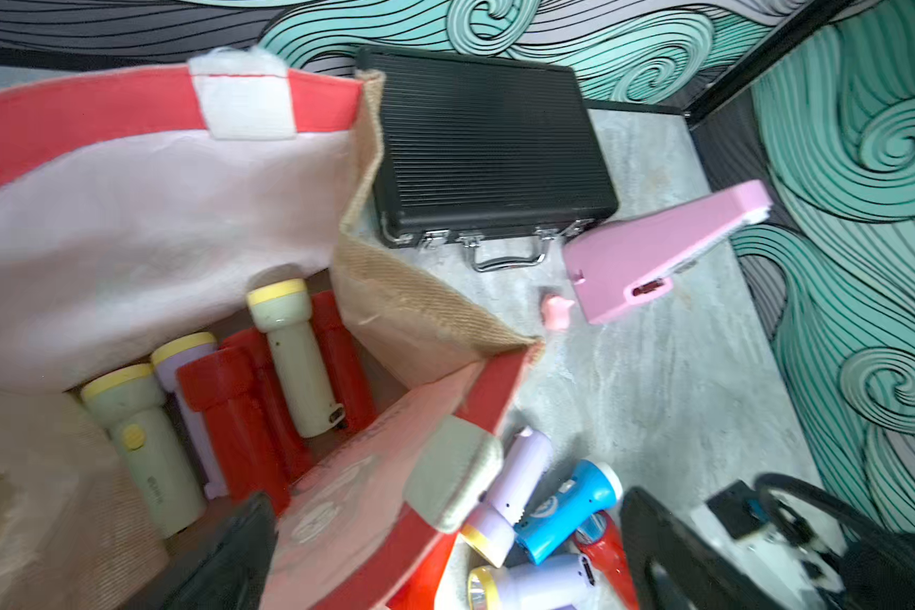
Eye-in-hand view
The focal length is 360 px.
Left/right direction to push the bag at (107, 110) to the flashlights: right.
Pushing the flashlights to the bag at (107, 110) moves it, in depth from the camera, closer
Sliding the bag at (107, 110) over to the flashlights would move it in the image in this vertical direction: down.
